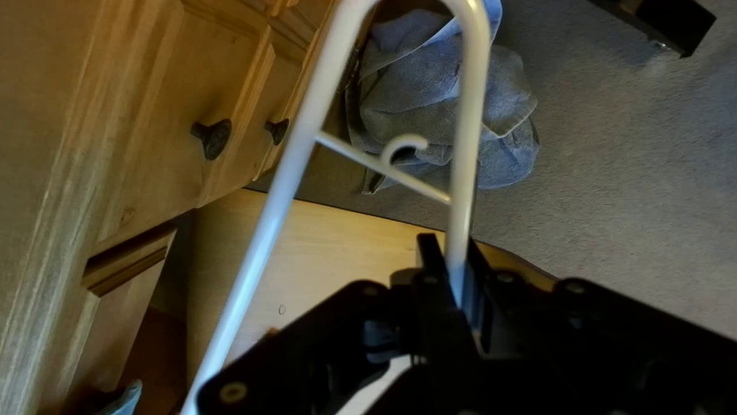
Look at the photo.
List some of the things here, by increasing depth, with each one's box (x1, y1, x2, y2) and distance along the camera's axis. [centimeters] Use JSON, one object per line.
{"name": "wooden cabinet", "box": [95, 0, 331, 252], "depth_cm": 32.9}
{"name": "light blue cloth", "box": [345, 0, 539, 188], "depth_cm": 72.5}

